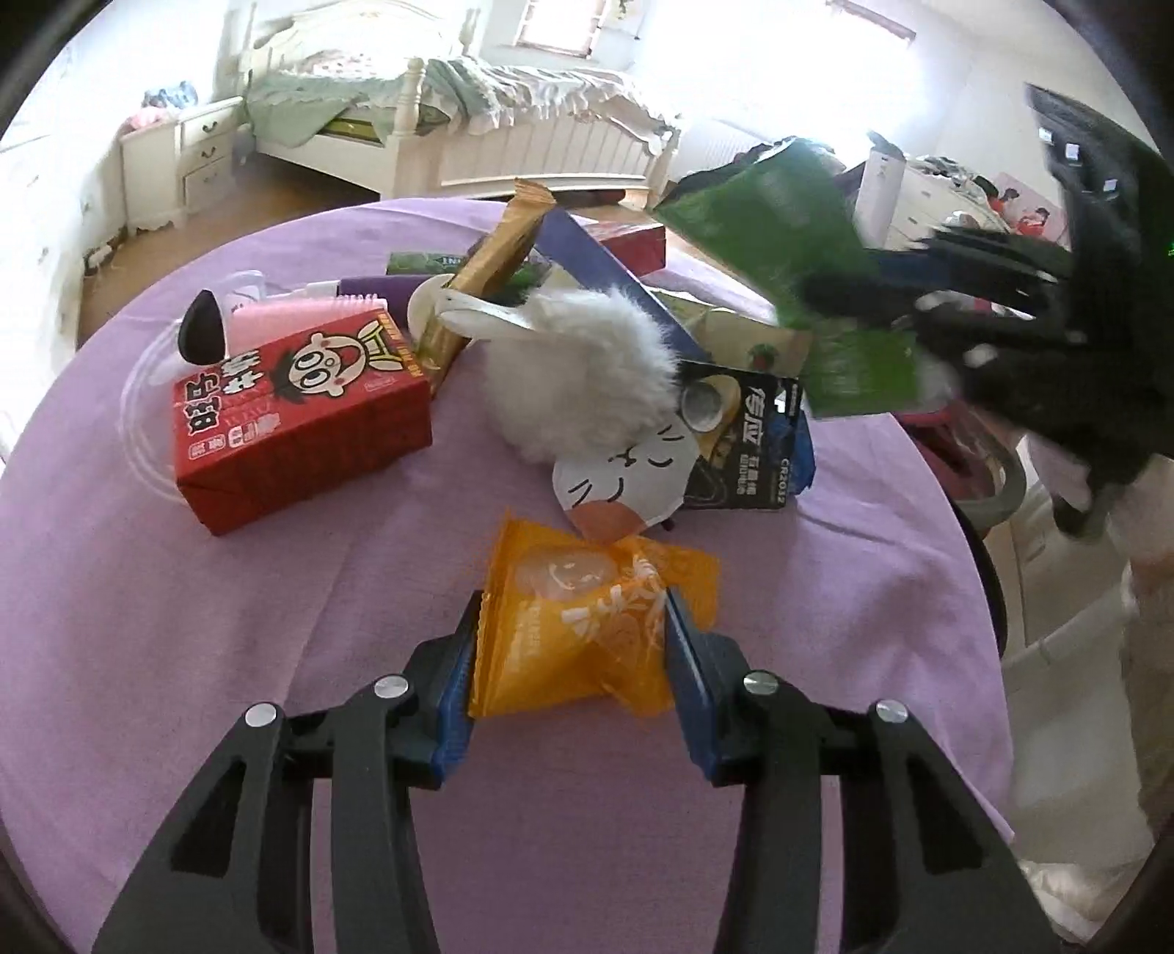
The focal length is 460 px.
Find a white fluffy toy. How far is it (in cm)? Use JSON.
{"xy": [580, 374], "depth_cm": 14.3}
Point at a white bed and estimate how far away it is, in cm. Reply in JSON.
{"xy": [469, 117], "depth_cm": 107.8}
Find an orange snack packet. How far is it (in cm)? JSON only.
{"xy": [587, 609], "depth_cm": 10.4}
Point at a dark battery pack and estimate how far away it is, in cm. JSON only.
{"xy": [748, 455], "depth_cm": 17.2}
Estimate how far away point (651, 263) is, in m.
0.27
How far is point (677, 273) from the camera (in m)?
0.31
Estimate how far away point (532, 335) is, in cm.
13.7
